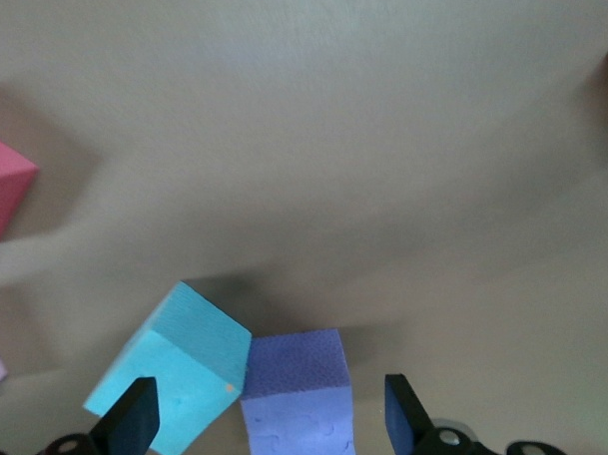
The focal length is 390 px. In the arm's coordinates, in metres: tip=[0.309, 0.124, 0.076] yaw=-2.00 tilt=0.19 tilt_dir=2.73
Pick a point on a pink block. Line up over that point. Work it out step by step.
Pink block: pixel (6, 174)
Where the gripper would land: (278, 294)
Offset right in the image ≈ -0.136 m
Offset up in the image ≈ 0.082 m
Image right, in the arm's axes = (cos(yaw), sin(yaw)) = (cos(-2.00), sin(-2.00)) = (-0.416, -0.909)
Image up, in the arm's axes = (-sin(yaw), cos(yaw)) = (0.909, -0.416)
Move = offset right × image right + offset up × image up = -0.136 × (-0.416, -0.909) + 0.082 × (0.909, -0.416) = (0.131, 0.090) m
New position = tip + move = (0.309, 0.124) + (0.131, 0.090) = (0.440, 0.214) m
Distance to move = √(0.131² + 0.090²) = 0.159 m
Lined up before moving (within 0.02 m)? 0.159 ≥ 0.02, so no
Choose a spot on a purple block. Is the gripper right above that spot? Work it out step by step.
Purple block: pixel (297, 398)
Where the gripper would land: (278, 294)
Offset right in the image ≈ 0.010 m
Offset up in the image ≈ -0.031 m
Image right, in the arm's axes = (cos(yaw), sin(yaw)) = (cos(-2.00), sin(-2.00)) = (-0.416, -0.909)
Image up, in the arm's axes = (-sin(yaw), cos(yaw)) = (0.909, -0.416)
Move = offset right × image right + offset up × image up = 0.010 × (-0.416, -0.909) + (-0.031) × (0.909, -0.416) = (-0.032, 0.004) m
New position = tip + move = (0.309, 0.124) + (-0.032, 0.004) = (0.277, 0.128) m
Distance to move = √((-0.032)² + 0.004²) = 0.032 m
Lined up (within 0.02 m)? 0.032 ≥ 0.02, so no
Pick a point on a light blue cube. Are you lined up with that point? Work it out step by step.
Light blue cube: pixel (188, 345)
Where the gripper would land: (278, 294)
Offset right in the image ≈ -0.044 m
Offset up in the image ≈ -0.003 m
Image right, in the arm's axes = (cos(yaw), sin(yaw)) = (cos(-2.00), sin(-2.00)) = (-0.416, -0.909)
Image up, in the arm's axes = (-sin(yaw), cos(yaw)) = (0.909, -0.416)
Move = offset right × image right + offset up × image up = -0.044 × (-0.416, -0.909) + (-0.003) × (0.909, -0.416) = (0.016, 0.041) m
New position = tip + move = (0.309, 0.124) + (0.016, 0.041) = (0.325, 0.165) m
Distance to move = √(0.016² + 0.041²) = 0.044 m
Lined up (within 0.02 m)? 0.044 ≥ 0.02, so no
